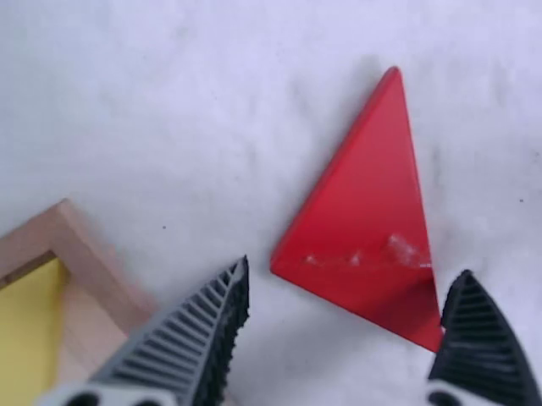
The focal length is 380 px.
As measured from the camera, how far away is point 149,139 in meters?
0.11

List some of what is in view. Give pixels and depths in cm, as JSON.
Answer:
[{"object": "white bench", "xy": [169, 101], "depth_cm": 11.0}, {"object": "tray", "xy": [80, 245], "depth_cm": 11.3}]

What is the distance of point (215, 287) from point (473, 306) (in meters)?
0.07

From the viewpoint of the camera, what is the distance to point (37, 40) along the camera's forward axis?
0.10m

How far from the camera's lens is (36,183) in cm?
11.4

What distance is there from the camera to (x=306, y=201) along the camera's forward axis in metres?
0.12

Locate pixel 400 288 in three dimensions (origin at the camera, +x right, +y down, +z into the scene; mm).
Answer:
(41, 26, 120)

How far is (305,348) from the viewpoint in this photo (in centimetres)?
13.5

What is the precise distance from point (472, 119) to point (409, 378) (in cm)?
9.3

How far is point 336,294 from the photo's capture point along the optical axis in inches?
4.74

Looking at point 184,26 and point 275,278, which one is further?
point 275,278

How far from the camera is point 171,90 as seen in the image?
109mm

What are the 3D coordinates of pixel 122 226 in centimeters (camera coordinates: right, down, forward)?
(-4.6, 0.7, 11.9)

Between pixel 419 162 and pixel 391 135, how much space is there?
1.6cm

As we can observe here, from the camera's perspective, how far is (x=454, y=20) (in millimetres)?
107

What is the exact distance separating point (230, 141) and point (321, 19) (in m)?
0.04
